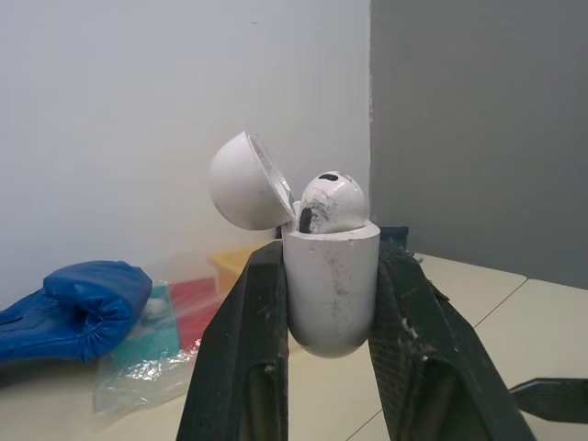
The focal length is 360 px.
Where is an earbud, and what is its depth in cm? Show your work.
Location: (333, 204)
Endpoints: (300, 202), (367, 202)
Span in the image = 367 - 300 = 67 px
Physical span: about 1.5 cm
Distance from the camera = focal length * physical span / span in the image = 360 * 1.5 / 67 = 8.1 cm
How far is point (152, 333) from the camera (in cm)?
40.9
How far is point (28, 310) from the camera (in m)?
0.40
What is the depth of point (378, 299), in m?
0.07
